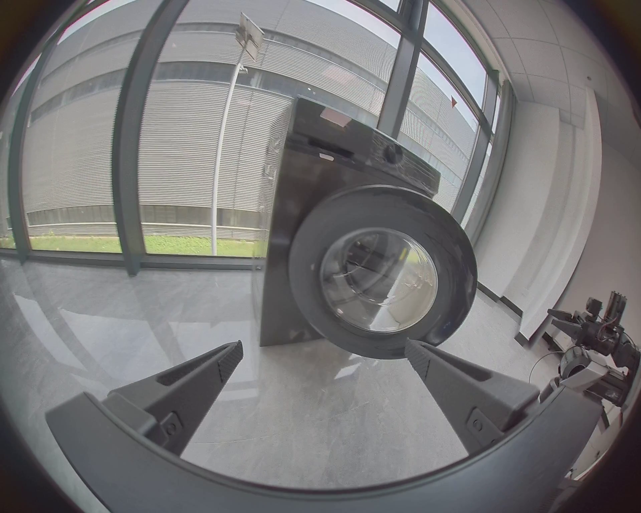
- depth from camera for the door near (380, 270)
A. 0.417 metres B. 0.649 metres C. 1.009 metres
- B.
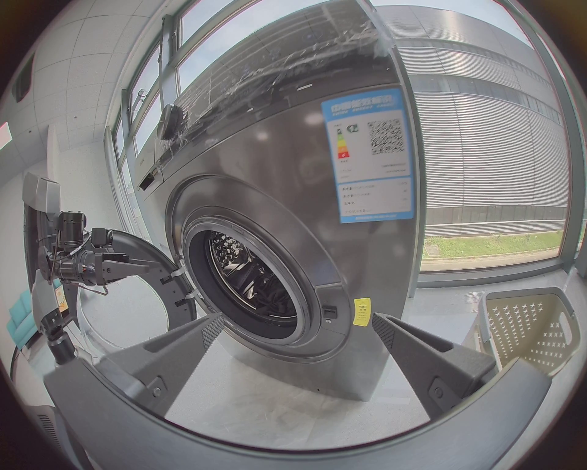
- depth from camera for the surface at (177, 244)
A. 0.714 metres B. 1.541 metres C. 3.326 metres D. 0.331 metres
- D.
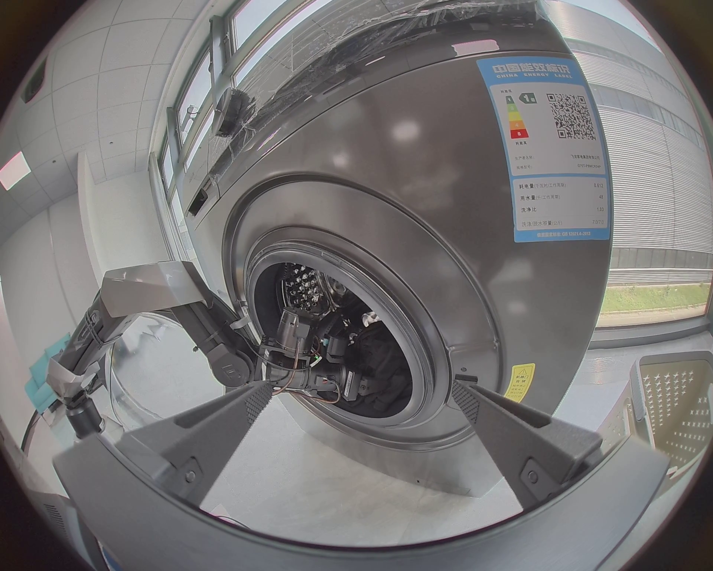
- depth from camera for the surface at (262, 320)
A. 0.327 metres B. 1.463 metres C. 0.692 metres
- A.
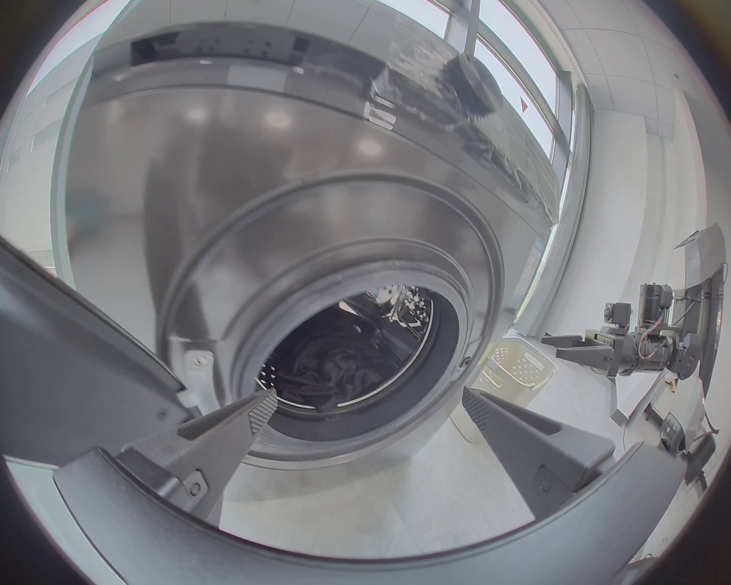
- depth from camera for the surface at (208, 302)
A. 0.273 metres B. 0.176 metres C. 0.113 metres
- C.
